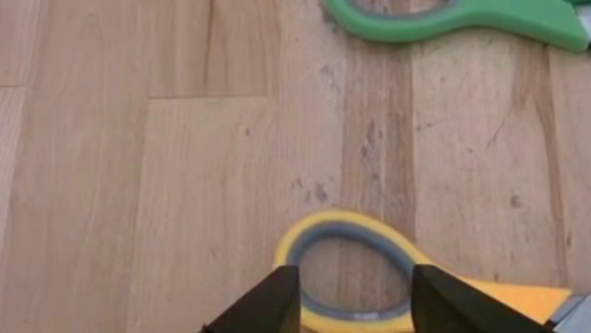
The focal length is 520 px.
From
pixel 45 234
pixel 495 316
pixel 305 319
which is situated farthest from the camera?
pixel 45 234

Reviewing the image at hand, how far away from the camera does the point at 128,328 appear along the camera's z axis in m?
0.159

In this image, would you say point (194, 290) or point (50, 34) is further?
point (50, 34)

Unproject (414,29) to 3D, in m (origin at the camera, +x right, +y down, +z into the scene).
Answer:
(0.039, -0.045, 0.173)

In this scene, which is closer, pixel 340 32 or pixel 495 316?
pixel 495 316

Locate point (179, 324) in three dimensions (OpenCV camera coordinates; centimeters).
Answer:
(-3.6, 4.9, 15.9)

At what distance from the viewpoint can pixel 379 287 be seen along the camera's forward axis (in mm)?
157

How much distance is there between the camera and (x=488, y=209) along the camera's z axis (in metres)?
0.162

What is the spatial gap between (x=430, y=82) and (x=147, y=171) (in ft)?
0.322

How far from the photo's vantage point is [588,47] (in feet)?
0.568

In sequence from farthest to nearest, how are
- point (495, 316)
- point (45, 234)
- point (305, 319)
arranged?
point (45, 234) > point (305, 319) > point (495, 316)

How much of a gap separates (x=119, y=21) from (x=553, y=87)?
150 millimetres

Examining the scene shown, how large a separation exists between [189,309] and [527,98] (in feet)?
0.420

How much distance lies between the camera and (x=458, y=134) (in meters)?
0.169

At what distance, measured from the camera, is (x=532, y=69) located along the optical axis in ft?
0.568

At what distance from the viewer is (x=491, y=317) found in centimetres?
7.7

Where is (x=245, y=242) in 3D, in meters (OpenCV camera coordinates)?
(-0.016, 0.024, 0.164)

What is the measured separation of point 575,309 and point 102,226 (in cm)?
14.7

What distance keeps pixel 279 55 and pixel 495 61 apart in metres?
0.072

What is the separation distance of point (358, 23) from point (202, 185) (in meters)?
0.074

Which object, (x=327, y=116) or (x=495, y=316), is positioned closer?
(x=495, y=316)

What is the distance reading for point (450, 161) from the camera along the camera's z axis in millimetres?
167

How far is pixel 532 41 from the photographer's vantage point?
0.577ft
